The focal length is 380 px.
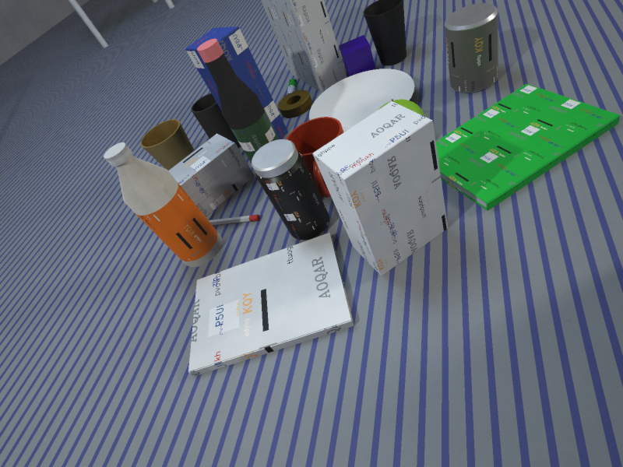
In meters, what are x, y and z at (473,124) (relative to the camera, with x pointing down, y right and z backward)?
(-0.159, 0.235, -0.555)

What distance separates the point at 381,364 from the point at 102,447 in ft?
1.099

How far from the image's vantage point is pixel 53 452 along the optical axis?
1.504ft

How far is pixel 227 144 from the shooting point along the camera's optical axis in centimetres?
64.1

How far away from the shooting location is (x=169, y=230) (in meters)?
0.525

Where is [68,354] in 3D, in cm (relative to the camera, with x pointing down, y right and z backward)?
(17.7, -35.6, -55.9)

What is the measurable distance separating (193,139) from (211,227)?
1.231 feet

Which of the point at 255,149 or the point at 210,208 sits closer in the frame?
the point at 255,149

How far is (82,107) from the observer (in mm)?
1342

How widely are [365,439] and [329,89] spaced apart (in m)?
0.619

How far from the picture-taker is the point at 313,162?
531mm

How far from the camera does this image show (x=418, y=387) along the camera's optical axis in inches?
14.29

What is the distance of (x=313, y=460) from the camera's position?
1.161 feet

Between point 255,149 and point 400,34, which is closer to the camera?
point 255,149

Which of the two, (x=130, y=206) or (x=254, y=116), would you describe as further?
(x=254, y=116)

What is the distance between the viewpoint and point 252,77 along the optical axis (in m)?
0.651

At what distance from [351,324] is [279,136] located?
43.5 centimetres
